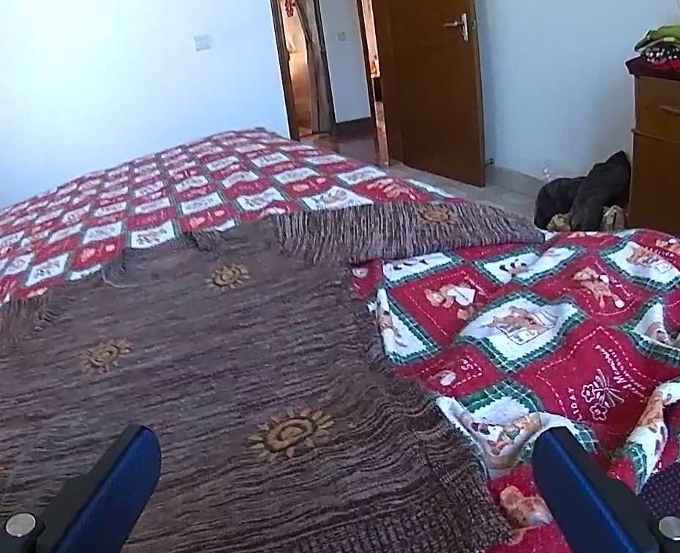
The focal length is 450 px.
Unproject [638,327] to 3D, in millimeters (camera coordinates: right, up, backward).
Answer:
(240, -38, -302)

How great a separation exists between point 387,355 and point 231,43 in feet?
8.362

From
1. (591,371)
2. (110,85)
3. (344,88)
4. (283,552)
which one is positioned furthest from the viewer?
(344,88)

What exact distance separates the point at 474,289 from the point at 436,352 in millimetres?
98

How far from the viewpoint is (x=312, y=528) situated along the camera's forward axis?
202 mm

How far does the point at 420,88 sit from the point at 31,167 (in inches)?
95.33

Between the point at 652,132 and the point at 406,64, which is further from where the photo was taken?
the point at 406,64

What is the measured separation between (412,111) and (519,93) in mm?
896

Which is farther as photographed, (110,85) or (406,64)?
(406,64)

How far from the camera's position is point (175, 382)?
35.3 centimetres

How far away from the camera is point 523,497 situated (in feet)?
0.586

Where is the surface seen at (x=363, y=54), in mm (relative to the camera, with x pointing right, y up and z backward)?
(238, 2356, -4358)

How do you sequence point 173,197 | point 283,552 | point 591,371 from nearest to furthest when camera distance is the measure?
1. point 283,552
2. point 591,371
3. point 173,197

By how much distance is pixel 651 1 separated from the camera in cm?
119.1

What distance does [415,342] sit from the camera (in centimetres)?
37.5

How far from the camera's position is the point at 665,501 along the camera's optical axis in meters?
0.173

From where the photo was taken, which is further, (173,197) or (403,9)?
(403,9)

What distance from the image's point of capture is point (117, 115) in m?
2.207

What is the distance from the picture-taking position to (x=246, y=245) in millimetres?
565

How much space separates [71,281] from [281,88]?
231.7 centimetres

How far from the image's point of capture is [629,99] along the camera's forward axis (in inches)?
59.69

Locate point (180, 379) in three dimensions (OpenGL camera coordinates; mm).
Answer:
(-135, -86, -357)

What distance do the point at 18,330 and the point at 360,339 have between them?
16.98 inches
